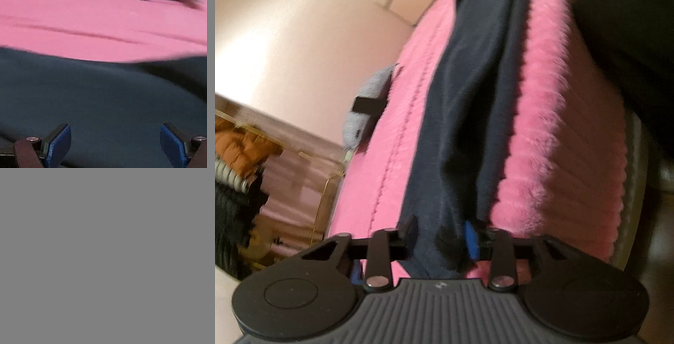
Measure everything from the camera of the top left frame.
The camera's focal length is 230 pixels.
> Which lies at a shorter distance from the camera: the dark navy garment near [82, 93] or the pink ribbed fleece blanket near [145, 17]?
That's the dark navy garment.
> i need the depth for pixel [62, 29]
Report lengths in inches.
Maybe 17.8 inches.
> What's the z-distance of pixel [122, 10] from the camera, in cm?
Estimated at 58.8 centimetres.
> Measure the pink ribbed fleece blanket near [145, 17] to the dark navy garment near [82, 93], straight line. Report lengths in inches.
Approximately 14.2 inches.
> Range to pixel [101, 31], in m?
I'd estimate 0.453 metres.
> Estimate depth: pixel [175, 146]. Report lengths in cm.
Looks like 10.6 centimetres.
